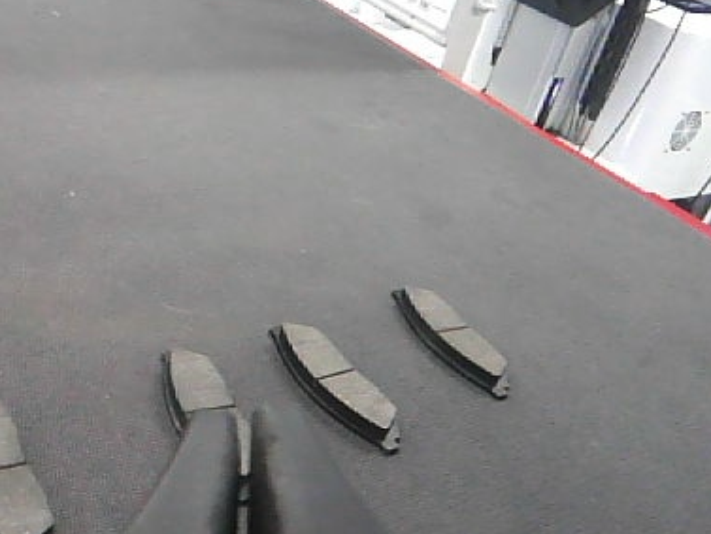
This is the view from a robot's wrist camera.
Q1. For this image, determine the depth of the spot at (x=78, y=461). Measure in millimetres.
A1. That's 458 millimetres.

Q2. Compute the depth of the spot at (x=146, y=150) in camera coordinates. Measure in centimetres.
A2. I'd say 77.9 centimetres.

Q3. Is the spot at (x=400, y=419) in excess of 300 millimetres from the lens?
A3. Yes

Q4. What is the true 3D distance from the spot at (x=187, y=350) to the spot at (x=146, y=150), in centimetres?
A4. Around 27.5 centimetres.

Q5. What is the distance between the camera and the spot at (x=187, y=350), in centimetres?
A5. Roughly 56.2 centimetres from the viewpoint.

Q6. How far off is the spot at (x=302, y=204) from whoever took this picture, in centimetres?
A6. That's 77.5 centimetres.

